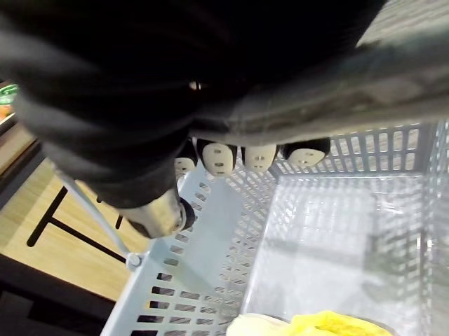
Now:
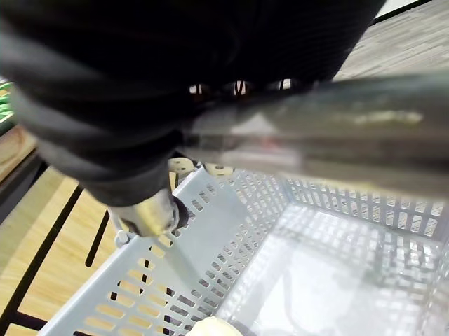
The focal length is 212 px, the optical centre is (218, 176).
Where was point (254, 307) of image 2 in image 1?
hidden
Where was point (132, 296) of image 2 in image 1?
hidden
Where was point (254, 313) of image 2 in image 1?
hidden
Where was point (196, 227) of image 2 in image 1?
hidden
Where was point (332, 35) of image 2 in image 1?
on the gripper
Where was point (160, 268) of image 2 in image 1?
hidden
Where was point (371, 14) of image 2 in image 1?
on the gripper
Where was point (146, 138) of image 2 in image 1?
on the gripper
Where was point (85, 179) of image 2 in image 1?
on the gripper
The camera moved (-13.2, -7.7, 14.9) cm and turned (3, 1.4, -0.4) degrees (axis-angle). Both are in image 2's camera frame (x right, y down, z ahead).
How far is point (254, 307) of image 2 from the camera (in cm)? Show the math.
Match in image 1: hidden, so can't triangulate
Depth by eye ≈ 29.1 cm
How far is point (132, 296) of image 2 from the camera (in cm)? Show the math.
Match in image 1: hidden, so can't triangulate
Depth by eye ≈ 19.7 cm
